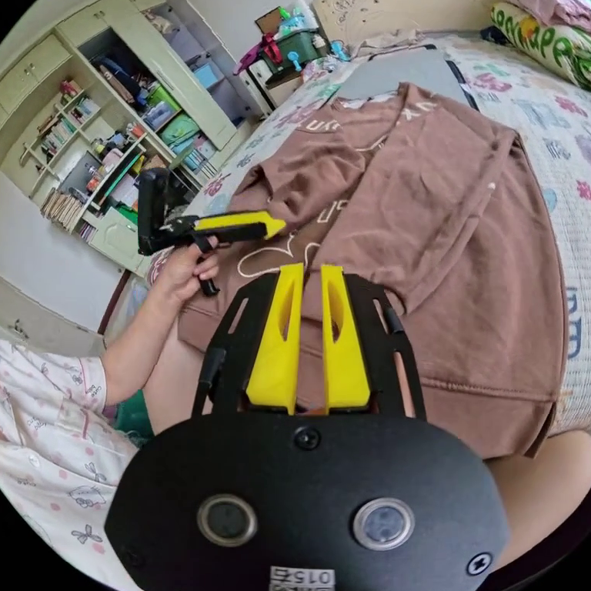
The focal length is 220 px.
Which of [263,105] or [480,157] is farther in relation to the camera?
[263,105]

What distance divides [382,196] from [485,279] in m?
0.255

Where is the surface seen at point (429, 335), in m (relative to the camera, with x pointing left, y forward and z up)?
(-0.183, 0.265, -0.060)

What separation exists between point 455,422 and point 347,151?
0.640m

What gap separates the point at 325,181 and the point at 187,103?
11.277 ft

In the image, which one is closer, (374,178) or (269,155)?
(374,178)

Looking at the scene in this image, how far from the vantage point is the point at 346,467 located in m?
0.043

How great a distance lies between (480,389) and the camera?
20.0cm

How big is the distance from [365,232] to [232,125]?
3848 millimetres

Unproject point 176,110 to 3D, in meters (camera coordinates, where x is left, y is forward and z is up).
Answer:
(1.817, 2.187, 2.620)

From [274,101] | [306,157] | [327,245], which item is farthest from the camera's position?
[274,101]

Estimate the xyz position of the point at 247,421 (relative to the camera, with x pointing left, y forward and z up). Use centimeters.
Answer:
(1.3, 5.4, -3.4)

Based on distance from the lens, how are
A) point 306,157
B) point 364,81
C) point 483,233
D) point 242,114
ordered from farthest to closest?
point 242,114, point 364,81, point 306,157, point 483,233

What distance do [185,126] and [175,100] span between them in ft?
1.497

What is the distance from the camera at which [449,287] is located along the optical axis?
10.61 inches

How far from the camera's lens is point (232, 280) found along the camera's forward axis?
0.516 metres

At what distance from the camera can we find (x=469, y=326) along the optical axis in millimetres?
238

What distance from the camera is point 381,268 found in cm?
33.9

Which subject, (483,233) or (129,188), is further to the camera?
(129,188)

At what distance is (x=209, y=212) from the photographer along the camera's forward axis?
32.70 inches

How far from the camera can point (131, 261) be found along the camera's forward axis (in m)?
2.503

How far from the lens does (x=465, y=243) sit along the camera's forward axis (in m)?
0.264

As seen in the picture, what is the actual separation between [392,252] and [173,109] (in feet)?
12.192
